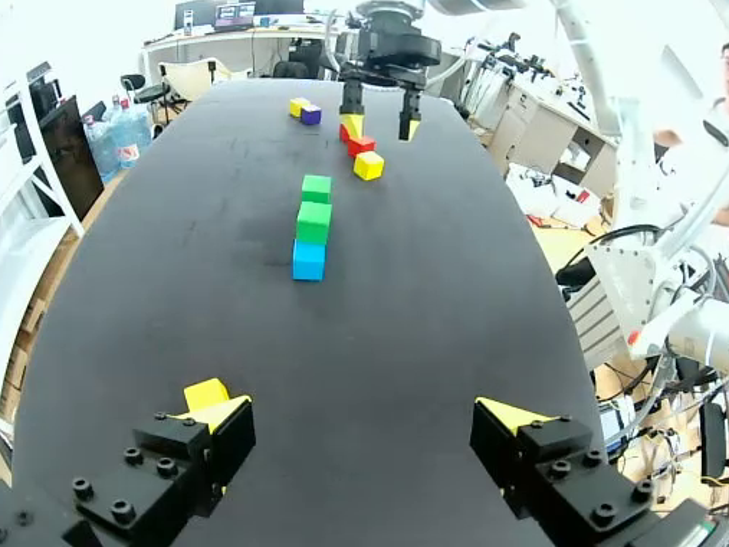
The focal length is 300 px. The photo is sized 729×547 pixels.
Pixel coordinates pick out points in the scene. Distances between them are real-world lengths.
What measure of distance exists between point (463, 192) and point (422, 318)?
0.264m

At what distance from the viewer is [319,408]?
0.232m

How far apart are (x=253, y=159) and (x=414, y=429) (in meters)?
0.432

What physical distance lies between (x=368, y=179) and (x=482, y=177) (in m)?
0.231

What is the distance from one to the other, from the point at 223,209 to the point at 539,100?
1.988m

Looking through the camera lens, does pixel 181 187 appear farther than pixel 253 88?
No

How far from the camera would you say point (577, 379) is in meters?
0.286

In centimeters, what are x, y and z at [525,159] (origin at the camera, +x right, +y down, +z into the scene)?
(111.6, -81.1, 179.2)

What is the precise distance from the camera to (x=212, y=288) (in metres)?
0.282

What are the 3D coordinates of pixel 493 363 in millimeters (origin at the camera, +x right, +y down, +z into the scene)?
(135, 92, 285)

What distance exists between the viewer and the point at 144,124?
145.3 centimetres

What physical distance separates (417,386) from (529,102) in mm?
2058

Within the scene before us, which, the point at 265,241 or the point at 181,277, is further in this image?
the point at 265,241

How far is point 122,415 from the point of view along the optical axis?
183mm

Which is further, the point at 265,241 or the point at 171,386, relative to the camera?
the point at 265,241

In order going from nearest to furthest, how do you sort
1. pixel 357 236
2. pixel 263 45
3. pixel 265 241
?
pixel 265 241 < pixel 357 236 < pixel 263 45

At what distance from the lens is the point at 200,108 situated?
1.795ft

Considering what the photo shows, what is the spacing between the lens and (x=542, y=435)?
61mm

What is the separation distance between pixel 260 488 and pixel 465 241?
36.7cm

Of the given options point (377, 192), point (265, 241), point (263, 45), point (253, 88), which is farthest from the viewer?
point (263, 45)

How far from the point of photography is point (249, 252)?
12.56 inches

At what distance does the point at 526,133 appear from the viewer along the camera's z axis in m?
1.638

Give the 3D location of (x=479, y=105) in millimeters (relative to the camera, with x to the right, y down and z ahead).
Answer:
(978, -1447, 2177)
